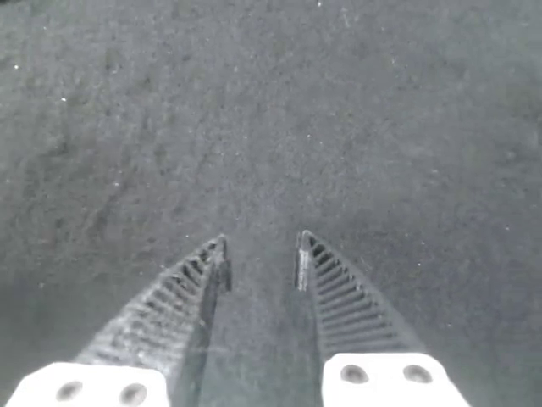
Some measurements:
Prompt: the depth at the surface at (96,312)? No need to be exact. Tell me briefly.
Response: I'd estimate 6 inches.

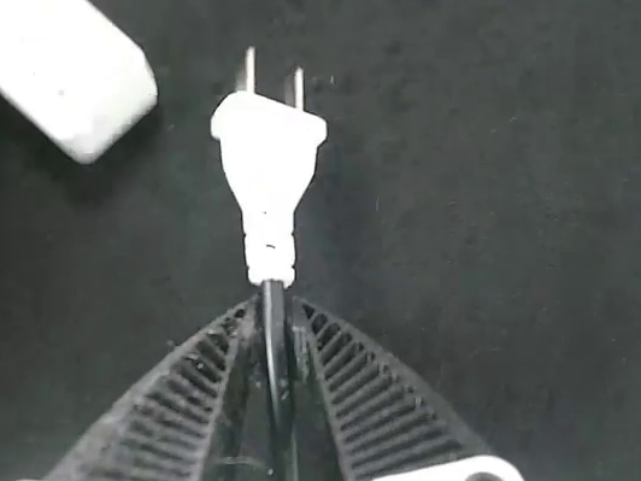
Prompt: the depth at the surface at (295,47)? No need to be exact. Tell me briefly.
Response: I'd estimate 7 inches.

